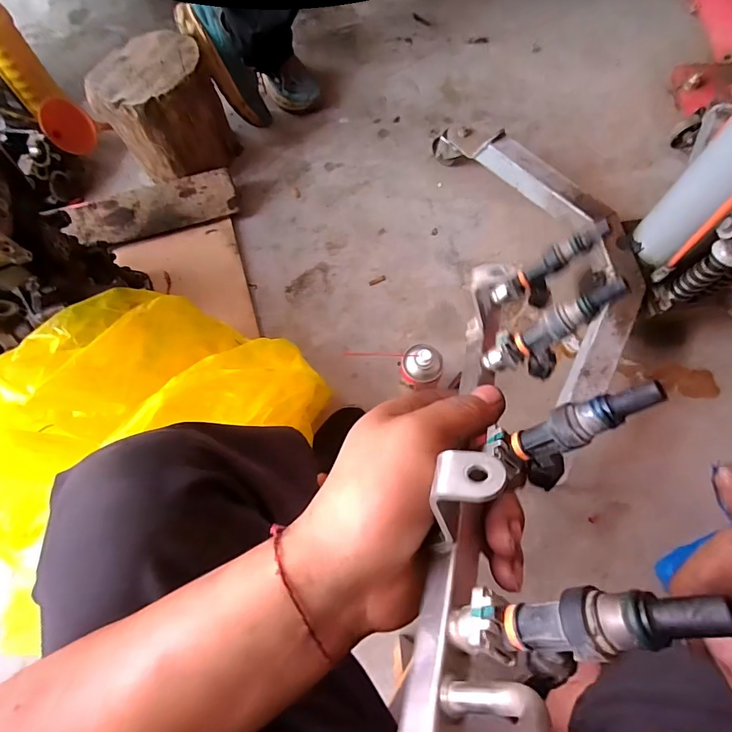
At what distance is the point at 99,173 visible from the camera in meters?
1.055

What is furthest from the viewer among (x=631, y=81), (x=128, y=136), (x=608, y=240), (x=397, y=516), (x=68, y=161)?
(x=631, y=81)

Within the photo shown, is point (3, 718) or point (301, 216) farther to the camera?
point (301, 216)

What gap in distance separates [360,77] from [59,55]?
95.4cm

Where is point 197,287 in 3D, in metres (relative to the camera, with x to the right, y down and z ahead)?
(-0.348, -0.162, 0.886)

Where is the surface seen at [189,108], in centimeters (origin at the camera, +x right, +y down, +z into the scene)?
(-34.6, -50.5, 84.5)

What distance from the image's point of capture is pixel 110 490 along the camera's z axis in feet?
0.808

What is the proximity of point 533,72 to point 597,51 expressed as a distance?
180 millimetres

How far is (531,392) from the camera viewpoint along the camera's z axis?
2.682 feet

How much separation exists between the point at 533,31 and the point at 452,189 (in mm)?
567

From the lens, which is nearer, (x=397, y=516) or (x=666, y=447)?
(x=397, y=516)

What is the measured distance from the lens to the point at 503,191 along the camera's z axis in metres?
0.933

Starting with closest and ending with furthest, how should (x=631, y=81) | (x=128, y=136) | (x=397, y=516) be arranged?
1. (x=397, y=516)
2. (x=128, y=136)
3. (x=631, y=81)

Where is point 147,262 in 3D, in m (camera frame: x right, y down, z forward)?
(-0.442, -0.210, 0.872)

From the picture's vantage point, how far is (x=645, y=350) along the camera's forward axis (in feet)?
2.725

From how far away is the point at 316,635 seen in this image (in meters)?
0.170

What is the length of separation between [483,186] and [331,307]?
439mm

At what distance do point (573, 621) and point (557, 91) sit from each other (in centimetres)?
129.1

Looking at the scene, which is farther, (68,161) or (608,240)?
(68,161)

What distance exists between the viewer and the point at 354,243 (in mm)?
913

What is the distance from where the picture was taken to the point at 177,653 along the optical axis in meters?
0.170

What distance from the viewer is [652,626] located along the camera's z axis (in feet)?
0.354

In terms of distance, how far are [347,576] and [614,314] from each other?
0.698 meters
